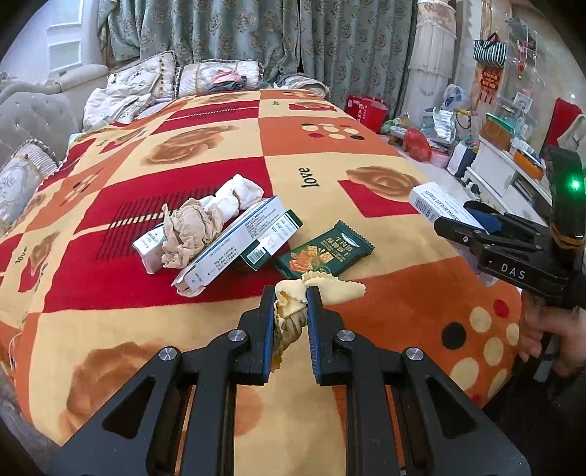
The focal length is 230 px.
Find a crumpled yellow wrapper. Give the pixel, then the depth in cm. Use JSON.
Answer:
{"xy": [330, 287], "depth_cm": 13.1}

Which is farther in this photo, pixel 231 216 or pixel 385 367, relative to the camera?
pixel 231 216

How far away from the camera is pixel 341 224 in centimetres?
24.0

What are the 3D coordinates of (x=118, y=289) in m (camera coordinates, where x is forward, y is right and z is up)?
(0.174, -0.170, -0.049)

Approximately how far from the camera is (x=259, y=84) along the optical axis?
130.6 centimetres

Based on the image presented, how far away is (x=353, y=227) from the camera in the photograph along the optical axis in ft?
0.834

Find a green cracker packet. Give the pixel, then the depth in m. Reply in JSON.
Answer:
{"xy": [324, 251], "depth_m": 0.210}

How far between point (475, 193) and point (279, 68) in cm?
188.6

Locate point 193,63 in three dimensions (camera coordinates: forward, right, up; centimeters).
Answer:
(128.7, -77.8, 142.8)

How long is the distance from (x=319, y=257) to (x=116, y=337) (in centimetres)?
20.3

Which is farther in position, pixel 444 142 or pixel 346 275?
pixel 444 142

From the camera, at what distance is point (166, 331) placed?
0.154 meters

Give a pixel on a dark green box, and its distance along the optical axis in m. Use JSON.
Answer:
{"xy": [273, 242], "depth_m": 0.203}

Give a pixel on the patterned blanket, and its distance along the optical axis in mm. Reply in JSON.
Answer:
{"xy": [293, 147], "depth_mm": 404}

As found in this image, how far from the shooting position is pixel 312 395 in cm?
13.0

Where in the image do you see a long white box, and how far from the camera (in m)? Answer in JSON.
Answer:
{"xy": [234, 242], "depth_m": 0.176}

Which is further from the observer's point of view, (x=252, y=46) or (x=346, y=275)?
(x=252, y=46)

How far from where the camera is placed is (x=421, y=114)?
1.771 meters

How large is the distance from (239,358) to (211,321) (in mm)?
110

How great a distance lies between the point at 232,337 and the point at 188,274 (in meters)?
0.087

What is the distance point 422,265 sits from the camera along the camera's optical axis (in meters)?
0.217

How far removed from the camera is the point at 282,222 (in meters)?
0.214
